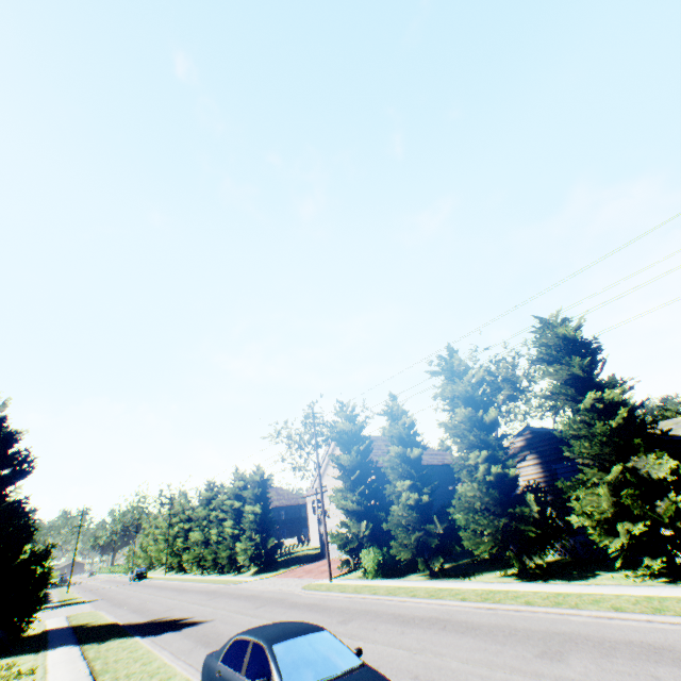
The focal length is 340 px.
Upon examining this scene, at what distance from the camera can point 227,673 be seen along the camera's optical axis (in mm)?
6457

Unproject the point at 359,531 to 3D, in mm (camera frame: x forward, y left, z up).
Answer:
(23359, -1277, -13103)

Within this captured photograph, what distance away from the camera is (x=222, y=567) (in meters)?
42.3

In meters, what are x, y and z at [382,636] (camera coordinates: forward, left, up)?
(10.81, -1.33, -9.41)

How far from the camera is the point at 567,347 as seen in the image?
15.4 metres

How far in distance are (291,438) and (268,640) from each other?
55.2 meters

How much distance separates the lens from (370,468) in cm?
2695

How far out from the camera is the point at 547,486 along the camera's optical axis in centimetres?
1866

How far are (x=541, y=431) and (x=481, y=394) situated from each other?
4012mm

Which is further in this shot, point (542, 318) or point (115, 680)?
point (542, 318)

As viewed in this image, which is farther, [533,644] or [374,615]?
[374,615]

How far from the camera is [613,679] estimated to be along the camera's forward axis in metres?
6.46

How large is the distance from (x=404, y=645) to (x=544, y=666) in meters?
3.95

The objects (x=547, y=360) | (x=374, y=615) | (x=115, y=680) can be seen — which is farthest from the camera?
(x=547, y=360)

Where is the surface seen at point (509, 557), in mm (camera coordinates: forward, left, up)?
(15820, -7836, -10061)

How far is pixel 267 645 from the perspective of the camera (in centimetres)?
612

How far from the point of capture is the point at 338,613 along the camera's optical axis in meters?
14.5

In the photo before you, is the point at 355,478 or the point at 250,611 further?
the point at 355,478

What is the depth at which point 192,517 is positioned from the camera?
57.1 m

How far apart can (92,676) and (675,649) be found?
54.0ft

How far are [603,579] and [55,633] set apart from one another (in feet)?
94.3

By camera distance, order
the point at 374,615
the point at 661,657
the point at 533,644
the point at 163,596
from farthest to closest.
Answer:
the point at 163,596, the point at 374,615, the point at 533,644, the point at 661,657

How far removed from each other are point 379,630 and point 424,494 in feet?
31.5
